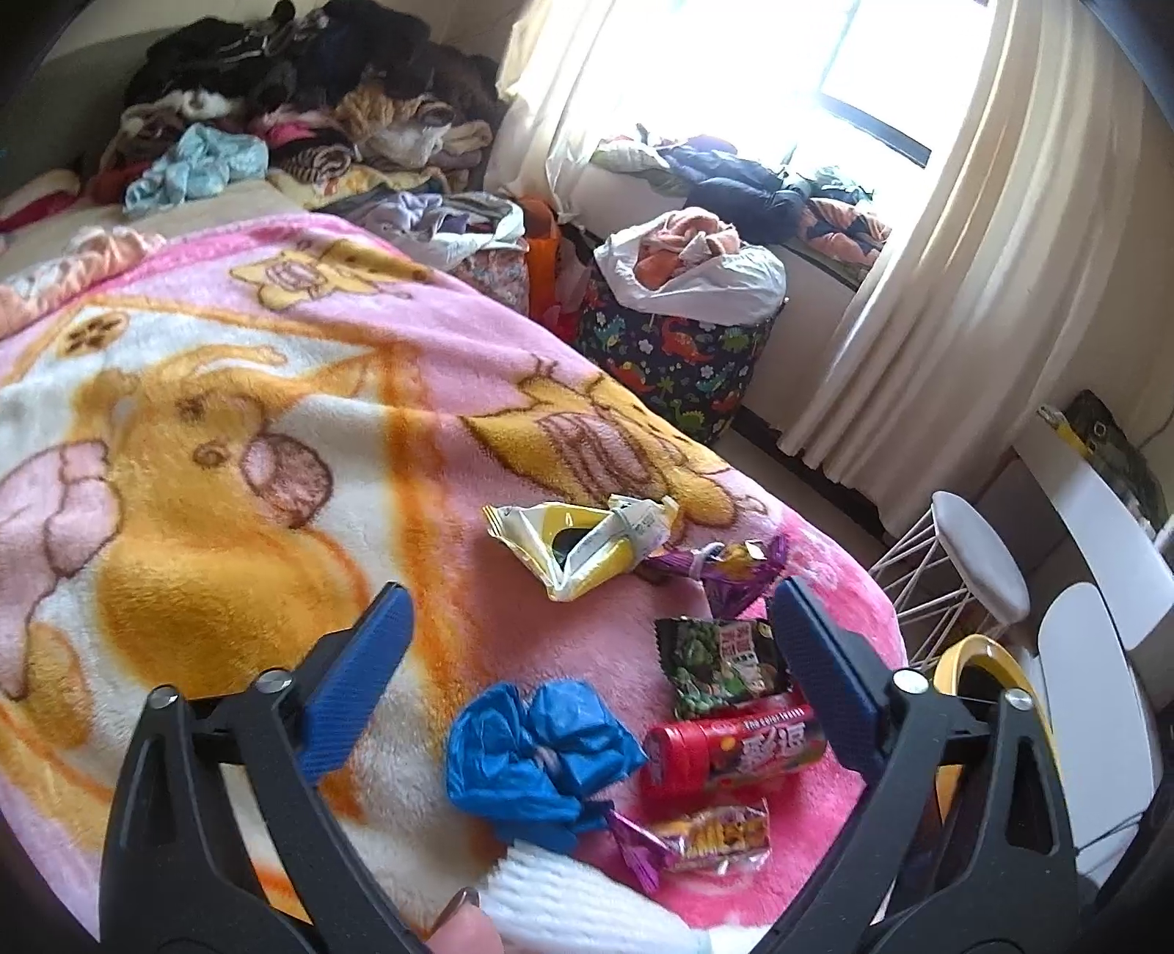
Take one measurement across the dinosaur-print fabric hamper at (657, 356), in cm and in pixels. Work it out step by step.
Actual span ~ 49.3 cm
Opposite edges: (577, 335), (749, 381)
Apparent span = sqrt((749 - 577)**2 + (381 - 335)**2) = 178 px
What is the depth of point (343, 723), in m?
0.067
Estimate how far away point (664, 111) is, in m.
1.565
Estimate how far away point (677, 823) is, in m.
0.128
